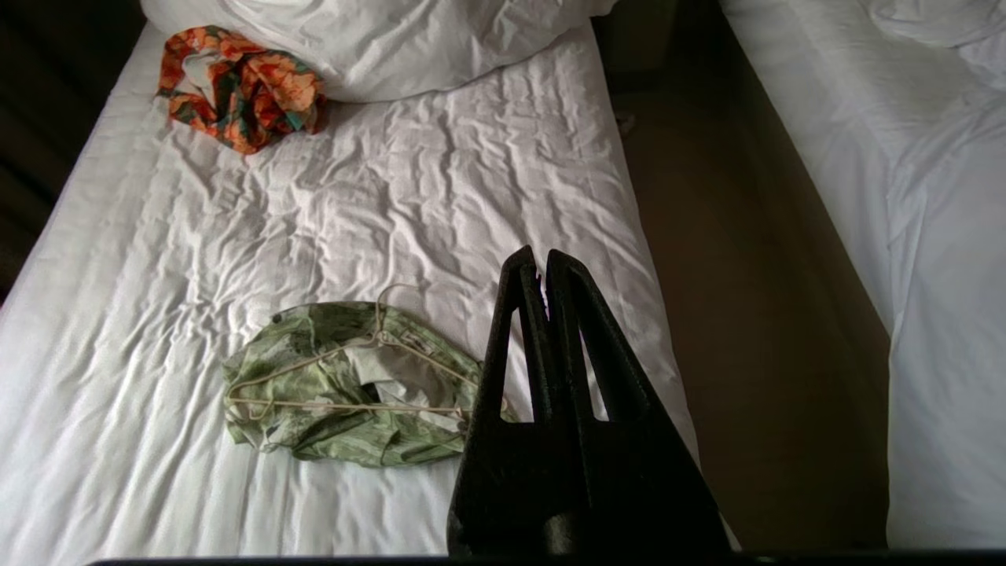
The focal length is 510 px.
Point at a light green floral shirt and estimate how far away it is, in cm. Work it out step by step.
Position in the image: (345, 386)
Edges: (340, 461), (359, 301)
Size in pixels = sqrt((359 - 340)^2 + (461 - 301)^2) = 161 px
Physical size: about 24.9 cm
Distance = focal length * physical size / size in pixels = 510 * 24.9 / 161 = 78.9 cm
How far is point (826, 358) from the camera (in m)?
1.398
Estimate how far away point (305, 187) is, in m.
1.017
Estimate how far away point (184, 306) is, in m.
0.888
